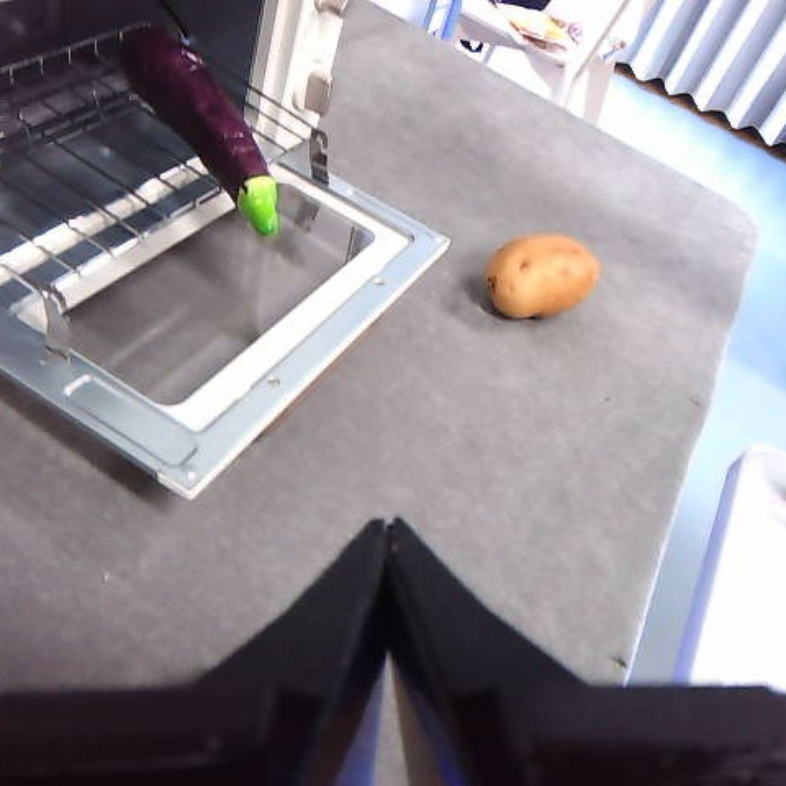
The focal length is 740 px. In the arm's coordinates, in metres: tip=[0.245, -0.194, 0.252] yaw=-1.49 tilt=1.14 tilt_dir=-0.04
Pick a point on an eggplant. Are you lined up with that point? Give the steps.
Eggplant: pixel (167, 72)
Spot straight below the gripper: below the image
Error right in the image ≈ -0.108 m
Error up in the image ≈ 0.393 m
Image right, in the arm's axes = (cos(yaw), sin(yaw)) = (cos(-1.49), sin(-1.49)) = (0.081, -0.997)
Image up, in the arm's axes = (-sin(yaw), cos(yaw)) = (0.997, 0.081)
Move = error right × image right + error up × image up = -0.108 × (0.081, -0.997) + 0.393 × (0.997, 0.081) = (0.383, 0.140) m
Target = tip + move = (0.245, -0.194) + (0.383, 0.140) = (0.628, -0.054) m
Length of the move = √(0.383² + 0.140²) = 0.408 m
Lined up (within 0.02 m)? 0.408 ≥ 0.02, so no
